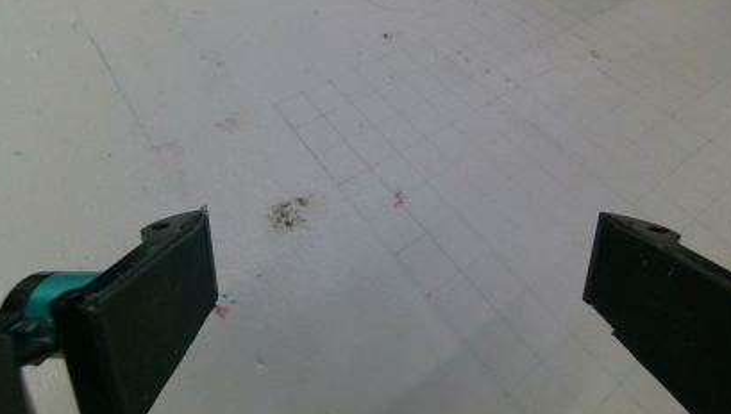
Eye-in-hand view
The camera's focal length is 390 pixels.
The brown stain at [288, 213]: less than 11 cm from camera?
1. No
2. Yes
1
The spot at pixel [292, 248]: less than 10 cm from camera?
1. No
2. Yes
1
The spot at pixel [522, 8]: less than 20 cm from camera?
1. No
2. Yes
1
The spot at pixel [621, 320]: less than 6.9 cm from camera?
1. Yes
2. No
2
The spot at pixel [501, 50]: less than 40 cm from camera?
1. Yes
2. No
1
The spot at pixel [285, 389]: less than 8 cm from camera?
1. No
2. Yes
1
